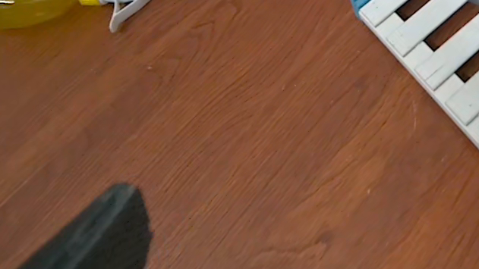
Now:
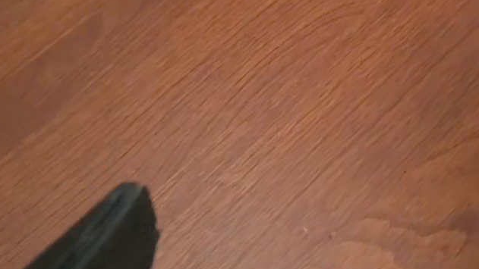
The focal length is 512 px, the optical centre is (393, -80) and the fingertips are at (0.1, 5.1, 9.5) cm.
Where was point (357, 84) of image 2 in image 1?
[250, 165]
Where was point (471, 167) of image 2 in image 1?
[327, 200]
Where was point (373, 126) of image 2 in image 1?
[263, 191]
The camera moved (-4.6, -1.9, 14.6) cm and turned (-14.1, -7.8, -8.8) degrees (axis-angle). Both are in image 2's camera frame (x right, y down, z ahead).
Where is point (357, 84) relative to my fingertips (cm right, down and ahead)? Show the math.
Same point in image 1: (250, 165)
Lens distortion: small, but non-square pixels can throw off triangulation
Depth ≈ 23.9 cm
Right of the camera ≈ -1.7 cm
Down from the camera ≈ 7.1 cm
From the fingertips = (right, down, depth) − fingertips = (-1.7, 7.1, 23.9) − (0.1, 5.1, 9.5) = (-1.8, 2.0, 14.4) cm
Is that point where the fingertips would close? no
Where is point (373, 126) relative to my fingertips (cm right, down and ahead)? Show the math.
Same point in image 1: (263, 191)
Lens distortion: small, but non-square pixels can throw off triangulation
Depth ≈ 22.8 cm
Right of the camera ≈ -0.9 cm
Down from the camera ≈ 8.6 cm
From the fingertips = (right, down, depth) − fingertips = (-0.9, 8.6, 22.8) − (0.1, 5.1, 9.5) = (-1.0, 3.5, 13.3) cm
Is that point where the fingertips would close? no
